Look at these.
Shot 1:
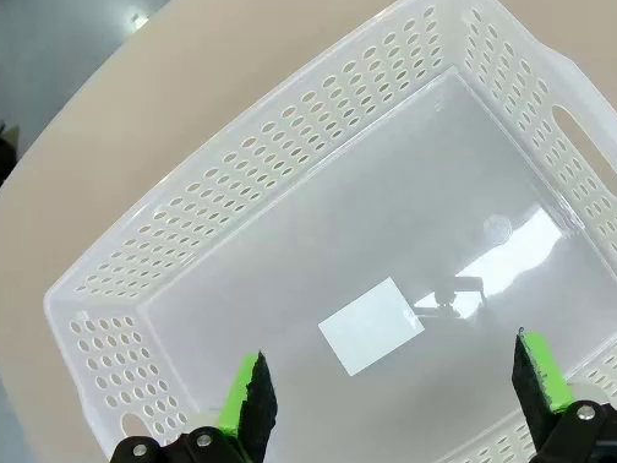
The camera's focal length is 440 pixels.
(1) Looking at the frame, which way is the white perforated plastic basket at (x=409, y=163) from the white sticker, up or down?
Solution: Up
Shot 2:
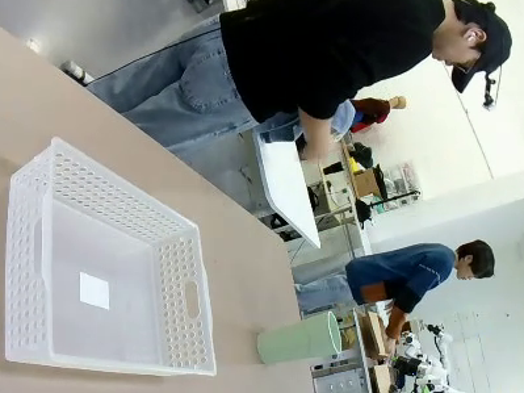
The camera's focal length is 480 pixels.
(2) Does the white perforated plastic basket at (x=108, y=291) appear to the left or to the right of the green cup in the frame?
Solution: Left
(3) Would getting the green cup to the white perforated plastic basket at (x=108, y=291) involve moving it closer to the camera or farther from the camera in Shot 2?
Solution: Closer
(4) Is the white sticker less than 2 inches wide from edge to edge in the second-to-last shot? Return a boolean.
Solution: True
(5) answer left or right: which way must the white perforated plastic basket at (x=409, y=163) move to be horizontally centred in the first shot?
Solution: Left
